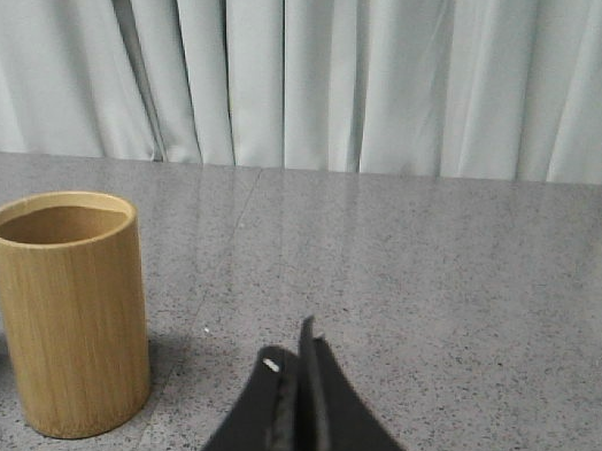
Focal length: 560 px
What depth would a depth sensor at the camera report for the point at <70, 153>, in cm?
It's about 83.2 cm away.
Along the viewing direction, how far away is the point at <167, 53>, in cm?
Around 75.3 cm.
the depth at the point at <109, 166>, in cm?
Close to 79.0 cm.
